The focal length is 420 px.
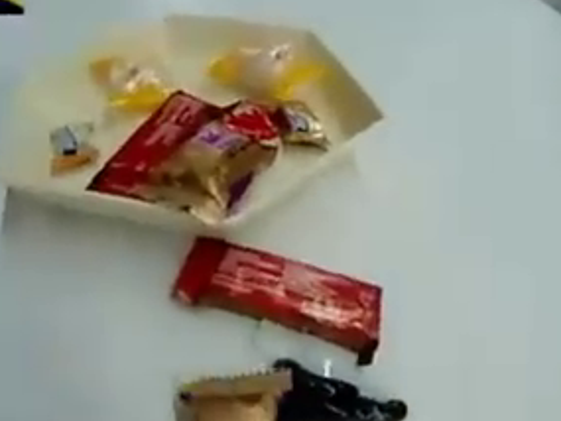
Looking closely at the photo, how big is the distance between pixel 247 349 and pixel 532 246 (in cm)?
18.2

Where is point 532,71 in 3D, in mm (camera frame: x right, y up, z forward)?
(302, 187, 417)

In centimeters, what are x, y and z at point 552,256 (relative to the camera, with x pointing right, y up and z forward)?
(16.8, -1.7, 21.6)

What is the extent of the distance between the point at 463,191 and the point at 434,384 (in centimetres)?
12.8

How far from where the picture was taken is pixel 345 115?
24.1 centimetres

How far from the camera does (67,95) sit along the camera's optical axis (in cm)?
24.9

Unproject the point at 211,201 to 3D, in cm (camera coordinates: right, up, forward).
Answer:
(-2.6, 0.4, 15.7)

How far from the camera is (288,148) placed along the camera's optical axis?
0.230 m

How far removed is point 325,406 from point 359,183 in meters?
0.129

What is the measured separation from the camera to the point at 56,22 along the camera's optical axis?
38.1 cm

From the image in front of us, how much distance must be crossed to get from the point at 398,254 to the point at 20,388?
0.605 feet

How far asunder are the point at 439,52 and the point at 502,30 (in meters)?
0.232

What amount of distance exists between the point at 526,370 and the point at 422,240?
8.5 centimetres

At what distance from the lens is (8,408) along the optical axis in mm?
127

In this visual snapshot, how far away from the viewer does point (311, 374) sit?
14.6 centimetres

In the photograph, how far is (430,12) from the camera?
478 mm

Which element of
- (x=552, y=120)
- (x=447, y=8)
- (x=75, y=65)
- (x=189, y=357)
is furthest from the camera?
(x=447, y=8)

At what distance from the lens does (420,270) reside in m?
0.194

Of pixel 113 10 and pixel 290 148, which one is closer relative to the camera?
pixel 290 148

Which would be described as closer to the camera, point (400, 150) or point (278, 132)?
point (278, 132)

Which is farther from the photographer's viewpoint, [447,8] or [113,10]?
[447,8]

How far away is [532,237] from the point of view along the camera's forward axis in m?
0.224

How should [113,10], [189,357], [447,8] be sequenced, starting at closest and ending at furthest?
[189,357] → [113,10] → [447,8]
